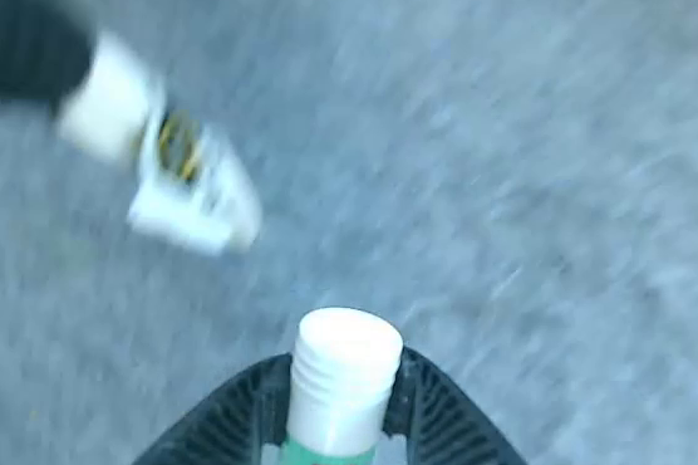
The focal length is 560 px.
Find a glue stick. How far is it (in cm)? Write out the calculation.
Pixel: (345, 361)
Endpoints: (288, 431), (374, 448)
Size in the image = sqrt((374 - 288)^2 + (448 - 431)^2) = 88 px
Physical size ≈ 1.9 cm
Distance = focal length * physical size / size in the image = 560 * 1.9 / 88 = 12.1 cm
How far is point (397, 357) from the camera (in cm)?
12.3
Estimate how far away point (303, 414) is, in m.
0.119
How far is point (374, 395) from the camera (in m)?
0.118
